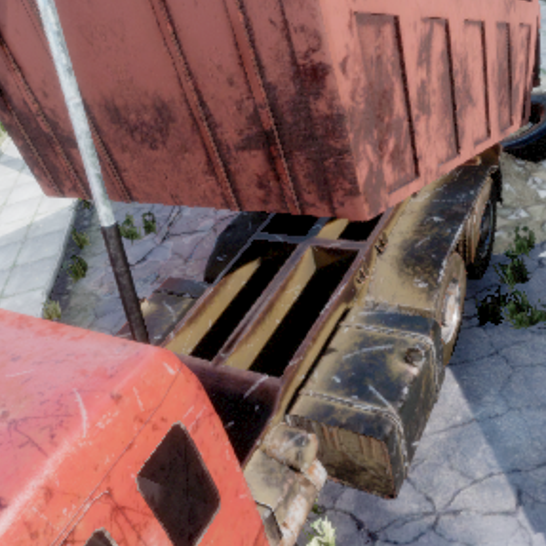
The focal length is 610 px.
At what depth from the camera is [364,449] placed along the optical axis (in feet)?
16.0

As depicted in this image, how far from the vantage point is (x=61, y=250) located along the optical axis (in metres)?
11.1

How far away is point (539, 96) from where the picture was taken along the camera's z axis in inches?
395

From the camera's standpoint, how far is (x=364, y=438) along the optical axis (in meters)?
4.78

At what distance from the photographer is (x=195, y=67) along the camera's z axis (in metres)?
3.66

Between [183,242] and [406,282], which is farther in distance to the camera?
[183,242]

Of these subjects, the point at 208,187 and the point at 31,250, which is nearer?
the point at 208,187

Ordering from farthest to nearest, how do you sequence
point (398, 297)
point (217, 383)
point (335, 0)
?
point (398, 297) → point (217, 383) → point (335, 0)

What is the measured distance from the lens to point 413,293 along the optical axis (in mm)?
6164

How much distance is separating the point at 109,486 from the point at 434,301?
4.37m

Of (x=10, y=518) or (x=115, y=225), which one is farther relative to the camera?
(x=115, y=225)

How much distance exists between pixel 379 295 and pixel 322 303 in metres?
0.86

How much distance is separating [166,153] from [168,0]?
44.8 inches

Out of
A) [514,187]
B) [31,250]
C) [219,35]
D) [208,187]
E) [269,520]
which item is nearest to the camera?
[219,35]

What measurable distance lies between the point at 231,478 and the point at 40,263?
9.19m

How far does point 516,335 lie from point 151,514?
573cm

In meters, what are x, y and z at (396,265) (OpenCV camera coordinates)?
(1.24, -0.08, 6.36)

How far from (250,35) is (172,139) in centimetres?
109

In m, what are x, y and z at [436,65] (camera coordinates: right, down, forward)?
(1.24, -1.60, 4.80)

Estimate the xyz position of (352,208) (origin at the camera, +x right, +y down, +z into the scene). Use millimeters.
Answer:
(484, -403, 3850)

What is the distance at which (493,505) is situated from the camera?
222 inches

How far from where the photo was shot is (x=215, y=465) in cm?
289

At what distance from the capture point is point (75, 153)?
189 inches
